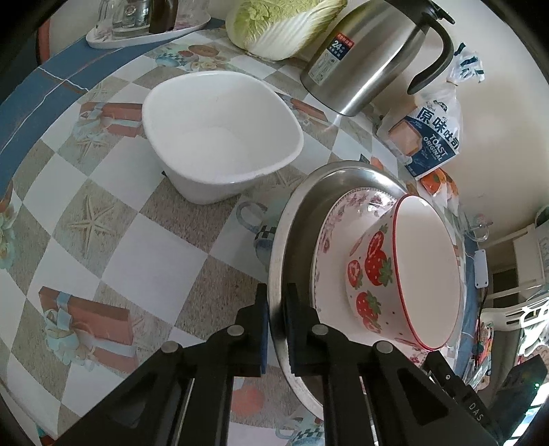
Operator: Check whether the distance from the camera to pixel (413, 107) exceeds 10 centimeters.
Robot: Yes
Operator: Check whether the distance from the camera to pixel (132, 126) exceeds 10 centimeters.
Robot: Yes
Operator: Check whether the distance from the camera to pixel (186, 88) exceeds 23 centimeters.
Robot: No
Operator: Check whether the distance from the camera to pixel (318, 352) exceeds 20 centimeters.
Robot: No
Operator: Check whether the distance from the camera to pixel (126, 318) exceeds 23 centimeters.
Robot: No
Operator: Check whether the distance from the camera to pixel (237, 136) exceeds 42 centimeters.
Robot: No
